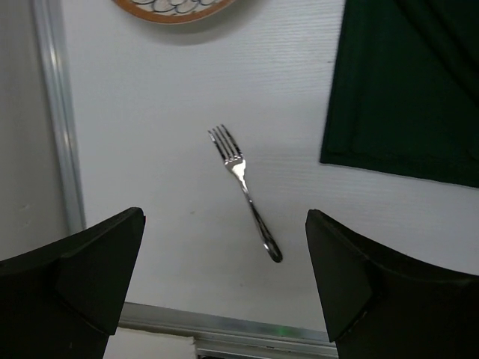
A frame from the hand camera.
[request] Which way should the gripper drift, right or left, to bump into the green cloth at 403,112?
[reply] right
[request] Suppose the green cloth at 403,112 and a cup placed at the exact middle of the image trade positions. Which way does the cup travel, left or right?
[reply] right
